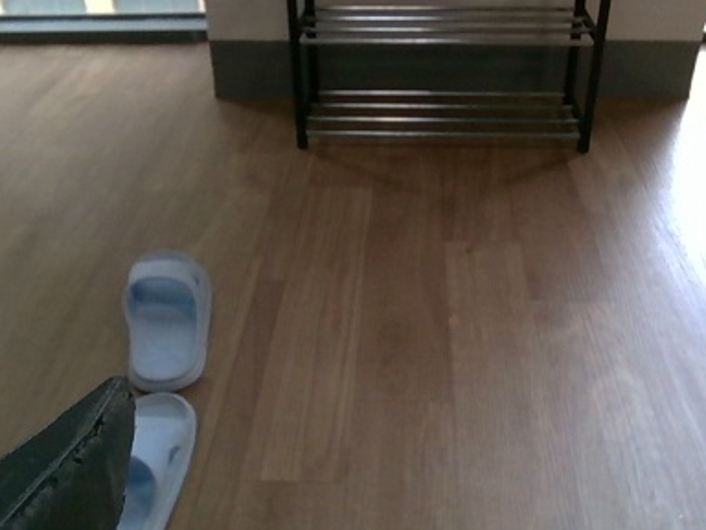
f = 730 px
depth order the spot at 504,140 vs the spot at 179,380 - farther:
spot at 504,140
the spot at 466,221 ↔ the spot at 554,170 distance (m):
0.231
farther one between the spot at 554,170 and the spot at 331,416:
spot at 554,170
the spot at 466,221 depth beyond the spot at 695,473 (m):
0.379
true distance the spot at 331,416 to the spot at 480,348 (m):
0.197
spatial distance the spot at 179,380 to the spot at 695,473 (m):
0.530
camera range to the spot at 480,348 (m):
0.854
